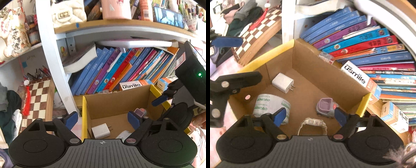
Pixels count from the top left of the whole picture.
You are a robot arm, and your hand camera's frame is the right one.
the white charger at <283, 82> - width = 56 mm.
